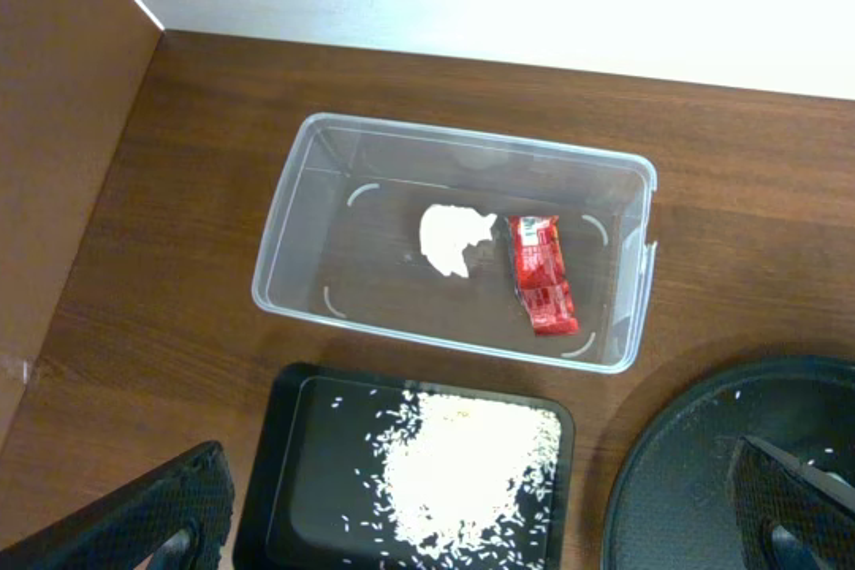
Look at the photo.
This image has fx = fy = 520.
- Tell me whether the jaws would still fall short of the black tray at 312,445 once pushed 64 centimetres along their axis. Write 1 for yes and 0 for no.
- 0
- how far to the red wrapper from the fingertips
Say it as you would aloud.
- Forty-one centimetres
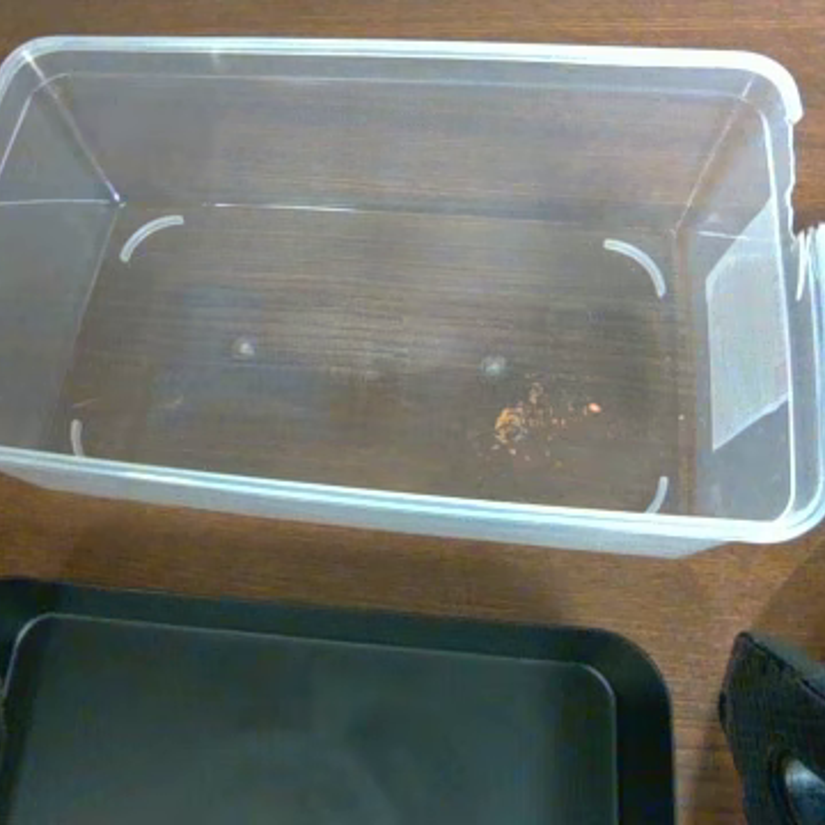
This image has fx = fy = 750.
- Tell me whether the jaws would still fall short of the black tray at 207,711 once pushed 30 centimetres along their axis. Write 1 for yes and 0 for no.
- 0
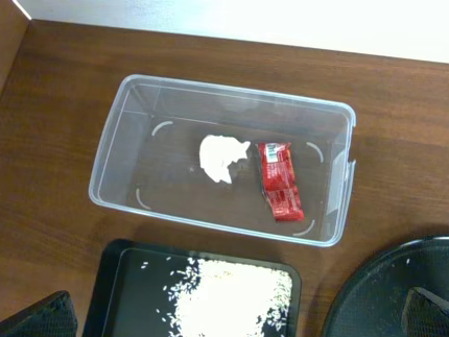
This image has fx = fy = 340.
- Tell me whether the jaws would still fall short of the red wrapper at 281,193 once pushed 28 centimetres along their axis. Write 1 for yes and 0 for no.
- 1
